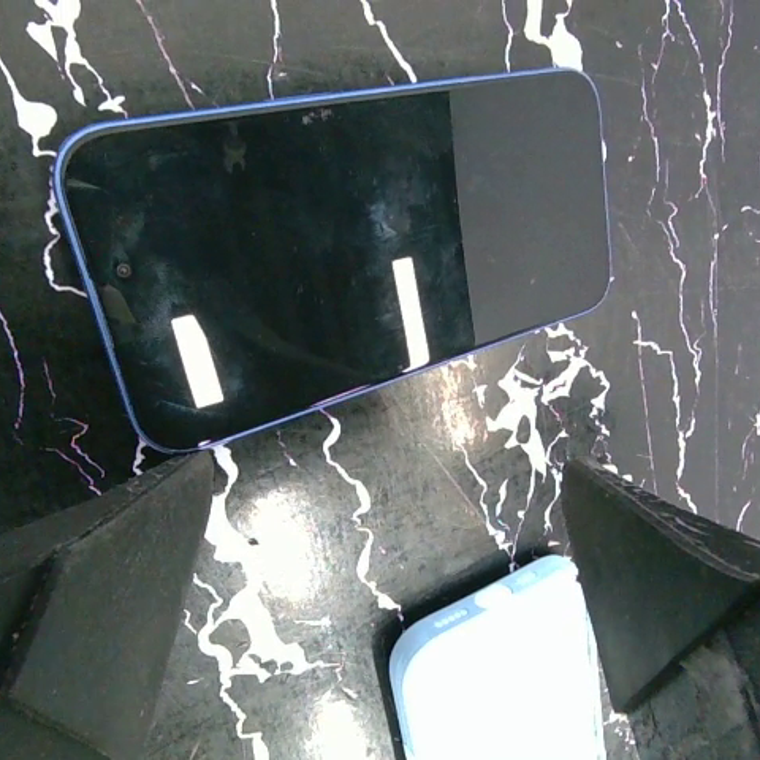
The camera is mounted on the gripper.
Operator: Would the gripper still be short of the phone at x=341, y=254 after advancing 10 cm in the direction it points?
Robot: No.
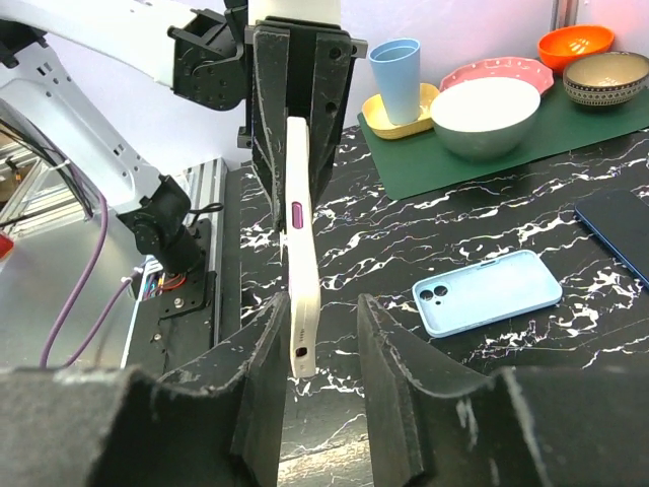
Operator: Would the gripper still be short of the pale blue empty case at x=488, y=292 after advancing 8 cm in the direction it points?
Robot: Yes.
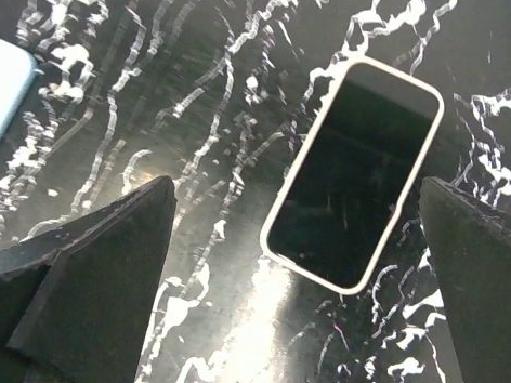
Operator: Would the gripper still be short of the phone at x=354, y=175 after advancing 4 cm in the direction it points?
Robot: Yes.
